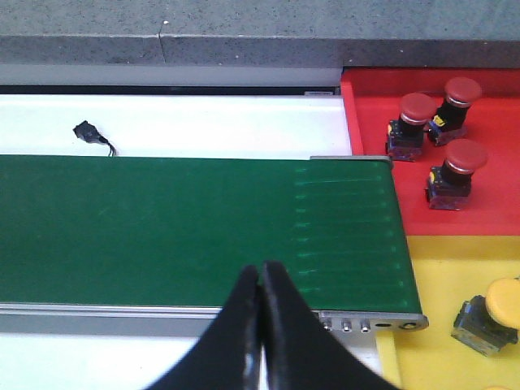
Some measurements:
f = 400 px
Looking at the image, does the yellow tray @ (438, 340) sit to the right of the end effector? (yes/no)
Yes.
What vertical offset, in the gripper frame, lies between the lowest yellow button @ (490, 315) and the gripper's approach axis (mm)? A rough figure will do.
122 mm down.
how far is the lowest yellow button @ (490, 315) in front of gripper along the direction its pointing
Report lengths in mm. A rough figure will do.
Approximately 147 mm.
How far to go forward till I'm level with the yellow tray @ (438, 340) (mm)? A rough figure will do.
Approximately 183 mm.
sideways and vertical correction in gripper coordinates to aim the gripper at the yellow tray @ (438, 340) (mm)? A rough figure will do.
152 mm right, then 177 mm down.
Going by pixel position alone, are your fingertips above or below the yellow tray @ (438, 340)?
Above.
